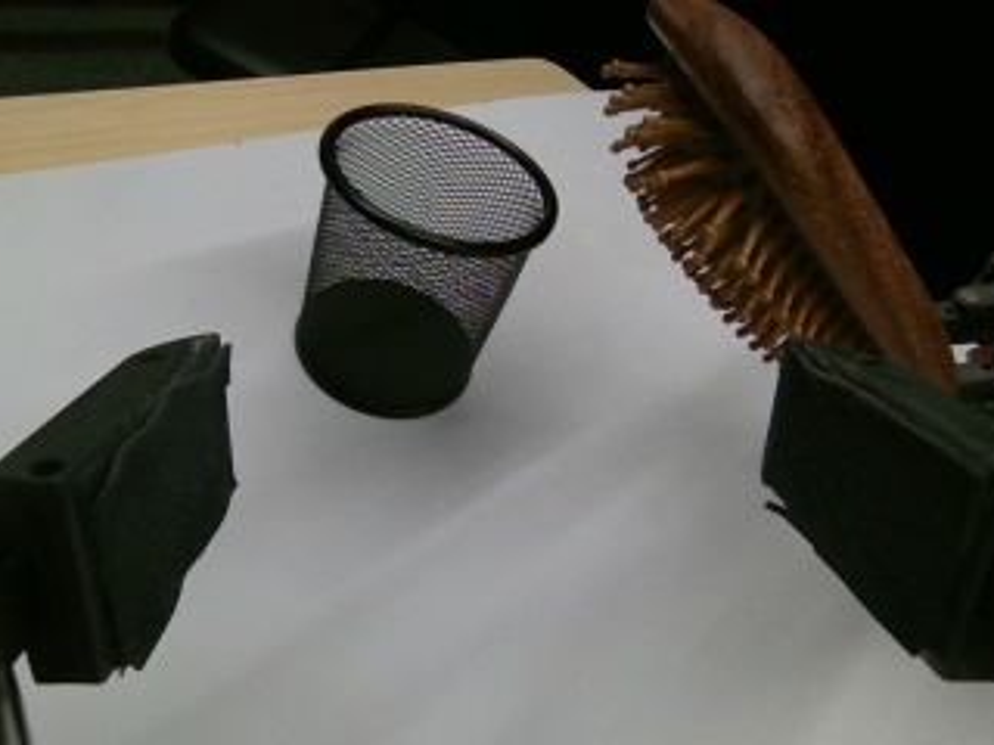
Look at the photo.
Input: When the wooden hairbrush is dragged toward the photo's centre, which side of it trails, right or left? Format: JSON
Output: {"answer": "right"}
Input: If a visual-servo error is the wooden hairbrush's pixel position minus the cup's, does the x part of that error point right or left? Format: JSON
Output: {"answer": "right"}
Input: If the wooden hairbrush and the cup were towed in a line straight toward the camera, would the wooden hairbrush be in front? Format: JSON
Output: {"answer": "yes"}
